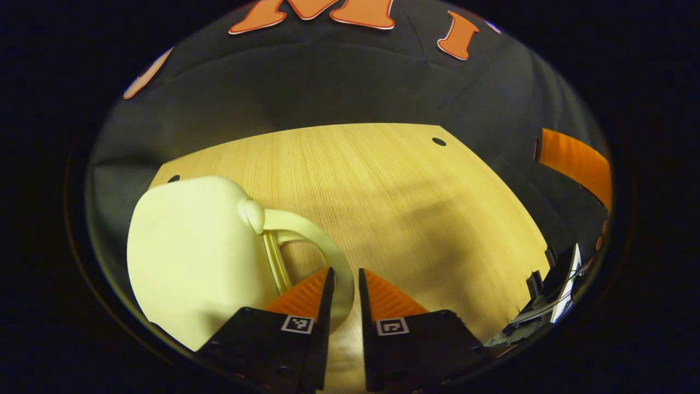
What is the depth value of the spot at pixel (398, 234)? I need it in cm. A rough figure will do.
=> 26
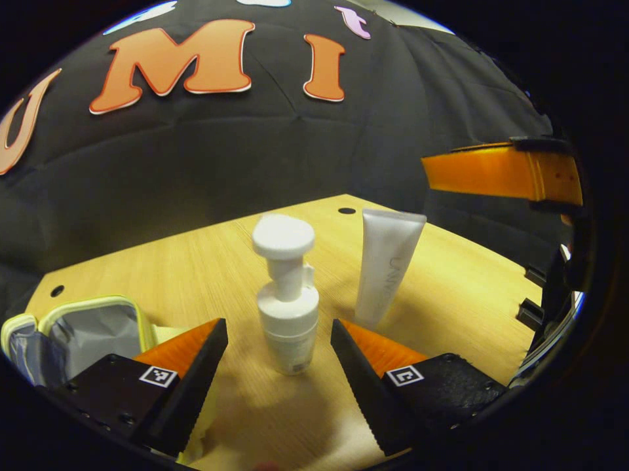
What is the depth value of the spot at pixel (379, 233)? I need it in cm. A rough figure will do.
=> 18
